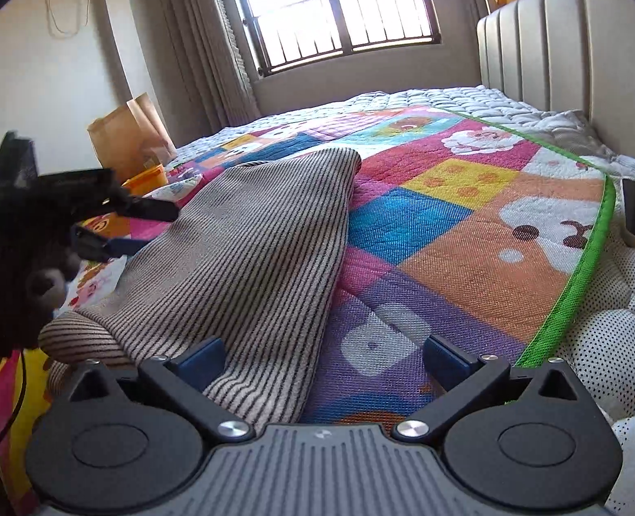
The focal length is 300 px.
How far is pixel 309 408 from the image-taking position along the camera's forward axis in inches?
5.01

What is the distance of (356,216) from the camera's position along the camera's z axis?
0.269m

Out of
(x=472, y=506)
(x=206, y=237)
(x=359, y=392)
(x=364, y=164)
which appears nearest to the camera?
(x=472, y=506)

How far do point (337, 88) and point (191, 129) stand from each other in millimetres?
1198

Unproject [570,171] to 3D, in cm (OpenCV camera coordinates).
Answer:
(24.5, -8.7, 21.2)

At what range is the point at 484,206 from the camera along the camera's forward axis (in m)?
0.229

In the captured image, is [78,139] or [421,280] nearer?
[421,280]

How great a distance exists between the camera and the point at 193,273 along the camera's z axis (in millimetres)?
193

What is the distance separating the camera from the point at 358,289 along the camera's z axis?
0.608 ft

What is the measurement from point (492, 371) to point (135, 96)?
2.190 meters

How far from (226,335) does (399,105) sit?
0.837m

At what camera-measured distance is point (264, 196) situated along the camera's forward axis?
26.0 cm

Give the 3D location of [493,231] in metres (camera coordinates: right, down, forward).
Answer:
(0.129, -0.021, 0.198)

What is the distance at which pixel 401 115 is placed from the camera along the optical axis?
1.955ft

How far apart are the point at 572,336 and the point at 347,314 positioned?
0.127 m

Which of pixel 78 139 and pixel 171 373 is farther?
pixel 78 139

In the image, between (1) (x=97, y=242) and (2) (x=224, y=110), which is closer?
(1) (x=97, y=242)

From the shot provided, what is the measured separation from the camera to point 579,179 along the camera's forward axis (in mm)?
195

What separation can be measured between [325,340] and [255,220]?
0.115 meters

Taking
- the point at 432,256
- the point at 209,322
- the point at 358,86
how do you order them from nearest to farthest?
the point at 209,322 < the point at 432,256 < the point at 358,86

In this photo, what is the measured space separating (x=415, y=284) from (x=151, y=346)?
0.154 m

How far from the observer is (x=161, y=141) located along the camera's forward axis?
3.552 ft

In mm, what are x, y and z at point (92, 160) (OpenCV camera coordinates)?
(-1297, -571, 1341)
